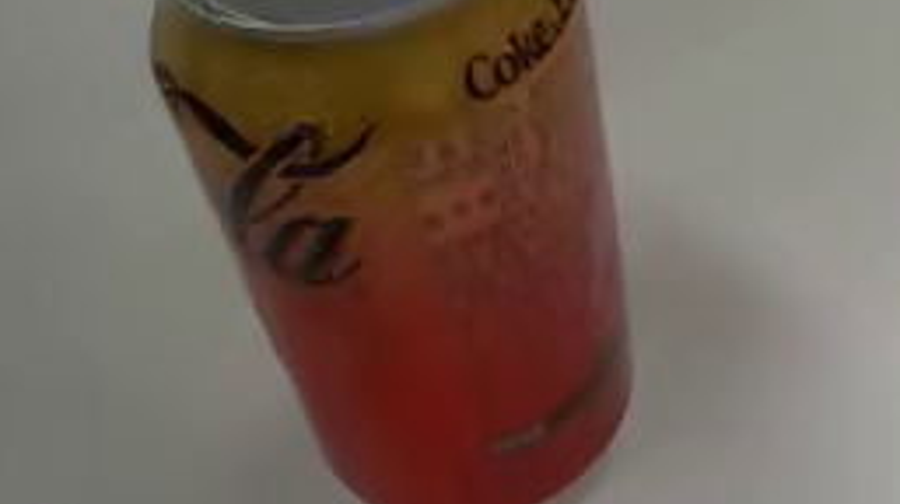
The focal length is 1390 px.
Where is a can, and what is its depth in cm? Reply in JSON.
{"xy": [393, 96], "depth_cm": 18.6}
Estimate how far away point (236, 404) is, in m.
0.291
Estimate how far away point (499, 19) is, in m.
0.190
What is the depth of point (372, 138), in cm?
18.8
